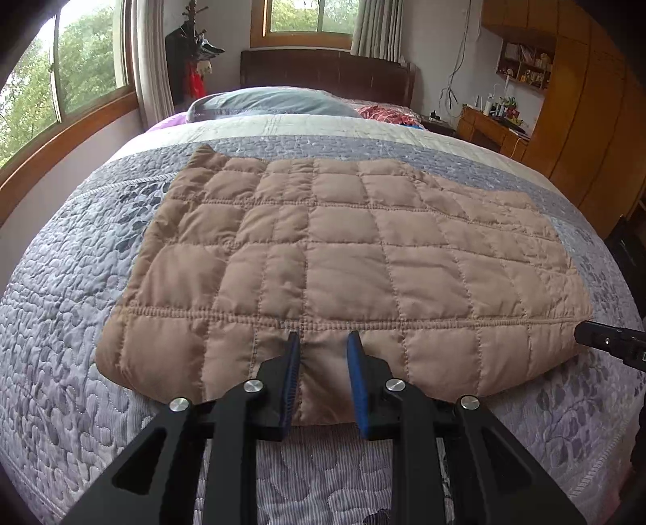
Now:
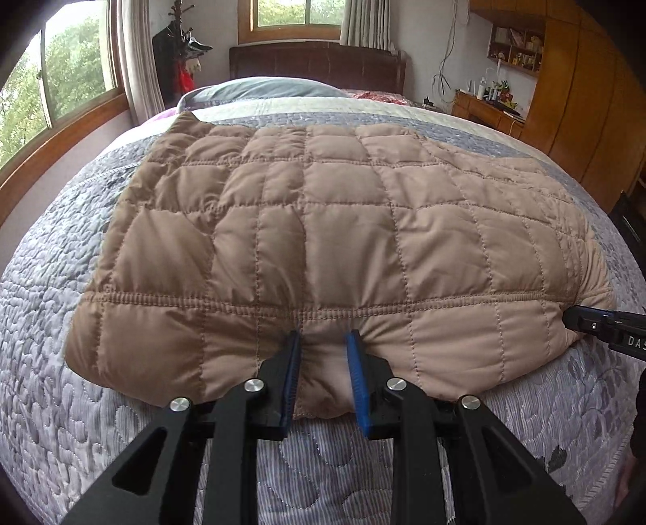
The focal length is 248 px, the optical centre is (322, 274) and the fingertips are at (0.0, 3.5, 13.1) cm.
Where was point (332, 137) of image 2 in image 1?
[336, 176]
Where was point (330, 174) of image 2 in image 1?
[331, 217]
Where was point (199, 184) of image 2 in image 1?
[218, 221]
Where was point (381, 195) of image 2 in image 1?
[374, 235]
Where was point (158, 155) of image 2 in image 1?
[180, 192]
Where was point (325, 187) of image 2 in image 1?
[327, 229]
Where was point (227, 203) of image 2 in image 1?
[242, 240]
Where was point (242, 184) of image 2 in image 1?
[256, 226]
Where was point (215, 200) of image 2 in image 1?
[232, 237]
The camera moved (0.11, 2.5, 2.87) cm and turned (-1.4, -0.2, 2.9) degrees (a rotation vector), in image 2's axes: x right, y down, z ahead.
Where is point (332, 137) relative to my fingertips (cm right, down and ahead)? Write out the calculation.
Same point in image 1: (336, 176)
Lens distortion: too large to triangulate
Estimated depth ≈ 19.8 cm
Right of the camera ≈ 0.9 cm
Down from the camera ≈ -12.3 cm
From the fingertips = (right, down, depth) − fingertips = (0.9, -12.3, 19.8) − (0.0, 3.5, 13.1) = (0.9, -15.8, 6.7) cm
Between the fingers? no
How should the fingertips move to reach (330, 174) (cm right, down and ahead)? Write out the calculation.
Same point in image 1: (331, 217)
Lens distortion: too large to triangulate
Estimated depth ≈ 15.5 cm
Right of the camera ≈ 0.5 cm
Down from the camera ≈ -6.6 cm
From the fingertips = (right, down, depth) − fingertips = (0.5, -6.6, 15.5) − (0.0, 3.5, 13.1) = (0.5, -10.1, 2.4) cm
Between the fingers? no
